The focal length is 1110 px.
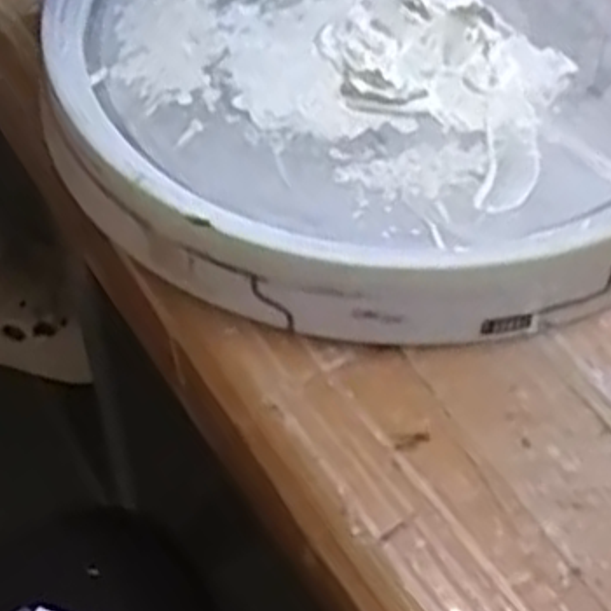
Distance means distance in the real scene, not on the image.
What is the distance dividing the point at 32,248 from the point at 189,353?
1.804ft

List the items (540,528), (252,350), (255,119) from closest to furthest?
(540,528)
(252,350)
(255,119)

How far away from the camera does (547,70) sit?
18.65 inches

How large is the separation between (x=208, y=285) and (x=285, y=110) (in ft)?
0.285

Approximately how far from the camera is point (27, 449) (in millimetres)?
1121

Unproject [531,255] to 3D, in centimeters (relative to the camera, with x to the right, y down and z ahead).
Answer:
(7.6, -1.6, 39.8)

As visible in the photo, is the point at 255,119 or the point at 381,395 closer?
the point at 381,395

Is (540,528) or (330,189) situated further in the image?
(330,189)

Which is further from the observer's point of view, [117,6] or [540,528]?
[117,6]

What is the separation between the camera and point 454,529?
36.7 centimetres

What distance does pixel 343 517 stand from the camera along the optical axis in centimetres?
36.7

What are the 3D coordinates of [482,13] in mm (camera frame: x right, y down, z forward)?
(73, -121, 490)

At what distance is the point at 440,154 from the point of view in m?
0.443

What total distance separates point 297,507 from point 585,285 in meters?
0.131

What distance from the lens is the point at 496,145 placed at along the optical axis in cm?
44.7

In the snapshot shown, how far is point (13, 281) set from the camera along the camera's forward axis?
0.961 metres

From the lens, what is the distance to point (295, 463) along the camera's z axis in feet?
1.256

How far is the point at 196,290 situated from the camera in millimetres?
415

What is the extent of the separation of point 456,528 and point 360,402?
5.6 cm

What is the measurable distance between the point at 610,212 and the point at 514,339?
0.184 feet

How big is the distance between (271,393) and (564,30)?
8.14 inches

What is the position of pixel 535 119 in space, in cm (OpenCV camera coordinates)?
(8.8, -7.2, 45.7)

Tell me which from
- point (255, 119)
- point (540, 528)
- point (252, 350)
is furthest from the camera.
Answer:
point (255, 119)
